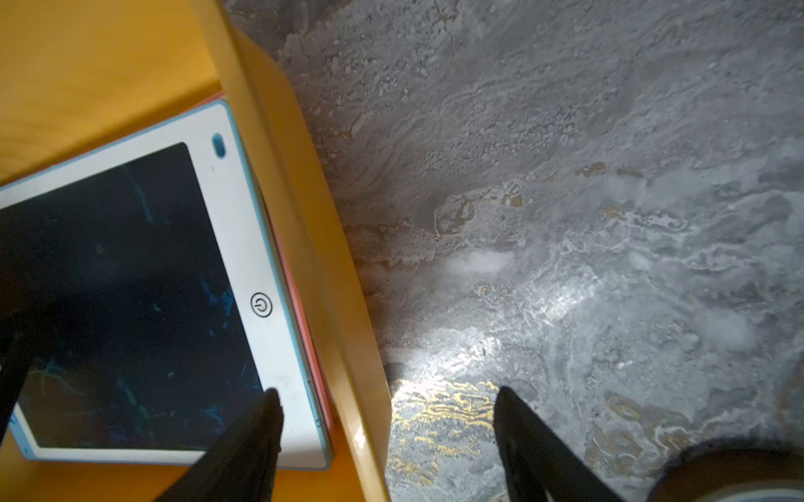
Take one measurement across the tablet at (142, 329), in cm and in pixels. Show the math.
True size: about 16.5 cm
Endpoints: (96, 150), (177, 463)
Size in pixels = sqrt((177 - 96)^2 + (463 - 150)^2) = 323 px
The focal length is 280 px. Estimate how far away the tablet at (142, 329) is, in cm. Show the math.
Depth = focal length * true size / size in pixels = 280 * 16.5 / 323 = 14.3 cm
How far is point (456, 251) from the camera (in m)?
0.15
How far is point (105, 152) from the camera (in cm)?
13.3
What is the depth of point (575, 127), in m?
0.12
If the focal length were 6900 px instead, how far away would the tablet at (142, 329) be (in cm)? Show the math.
Depth = focal length * true size / size in pixels = 6900 * 16.5 / 323 = 352.5 cm
